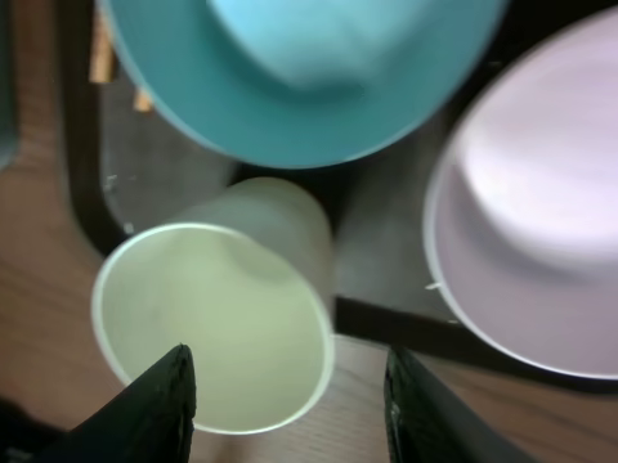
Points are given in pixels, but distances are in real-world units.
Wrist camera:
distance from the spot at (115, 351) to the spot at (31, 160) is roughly 13 centimetres
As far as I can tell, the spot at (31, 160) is 21 centimetres from the camera.
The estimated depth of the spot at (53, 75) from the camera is 18 centimetres.
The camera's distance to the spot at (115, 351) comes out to 14 centimetres.
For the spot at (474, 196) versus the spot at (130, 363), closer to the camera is the spot at (130, 363).
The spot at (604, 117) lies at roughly 16 centimetres from the camera.
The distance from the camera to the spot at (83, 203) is 20 centimetres.
